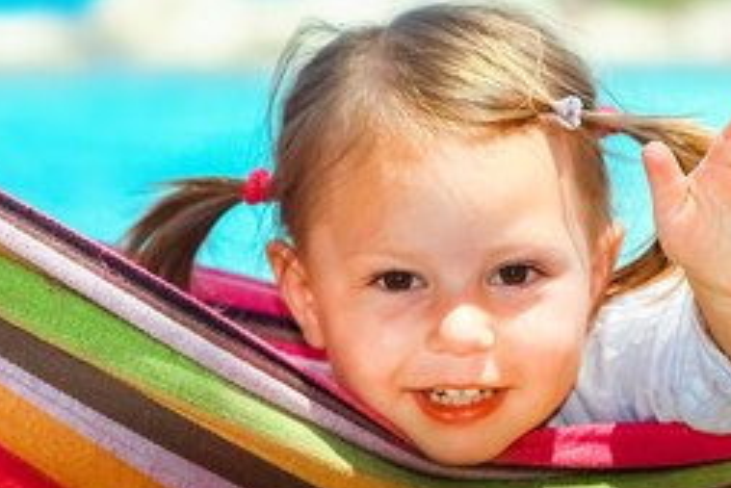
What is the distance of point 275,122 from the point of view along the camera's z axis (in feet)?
5.17

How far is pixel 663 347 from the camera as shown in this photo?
147 cm

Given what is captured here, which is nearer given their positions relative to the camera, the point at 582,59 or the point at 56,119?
the point at 582,59

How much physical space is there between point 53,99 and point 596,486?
11.4 metres

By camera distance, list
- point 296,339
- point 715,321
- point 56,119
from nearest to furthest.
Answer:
point 715,321
point 296,339
point 56,119

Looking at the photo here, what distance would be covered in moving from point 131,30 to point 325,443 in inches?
493

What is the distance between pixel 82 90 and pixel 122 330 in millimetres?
11396

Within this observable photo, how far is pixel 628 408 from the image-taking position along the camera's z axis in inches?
60.8

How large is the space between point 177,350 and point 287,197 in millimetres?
131

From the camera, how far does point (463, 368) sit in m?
1.40

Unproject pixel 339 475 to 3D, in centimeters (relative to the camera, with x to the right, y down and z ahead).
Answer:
(-1, 13, 143)

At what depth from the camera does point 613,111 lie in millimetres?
1447

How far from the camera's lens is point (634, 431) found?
4.68ft

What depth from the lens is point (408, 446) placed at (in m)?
1.44

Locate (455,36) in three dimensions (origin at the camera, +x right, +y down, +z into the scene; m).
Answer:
(0.05, -0.12, 1.48)

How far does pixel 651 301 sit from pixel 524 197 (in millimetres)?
164

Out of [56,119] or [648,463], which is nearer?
[648,463]

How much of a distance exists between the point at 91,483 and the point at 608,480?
30 cm

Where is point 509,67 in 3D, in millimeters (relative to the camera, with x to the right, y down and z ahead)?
(84, -103, 1447)

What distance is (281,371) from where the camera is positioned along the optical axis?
4.72ft

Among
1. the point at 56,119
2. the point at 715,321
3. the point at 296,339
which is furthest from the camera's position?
the point at 56,119

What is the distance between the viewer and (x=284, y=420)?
1.43 metres

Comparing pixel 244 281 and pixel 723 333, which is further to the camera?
pixel 244 281
